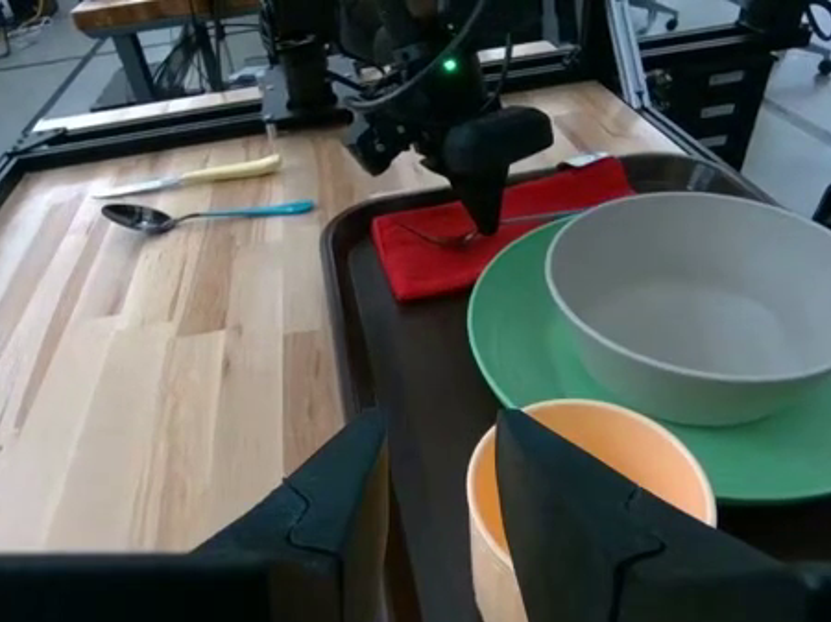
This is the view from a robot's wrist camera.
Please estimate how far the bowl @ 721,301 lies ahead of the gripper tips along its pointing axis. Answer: 28.2 cm
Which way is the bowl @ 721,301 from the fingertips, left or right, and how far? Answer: 20.4 cm to the right
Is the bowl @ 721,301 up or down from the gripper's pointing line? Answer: down
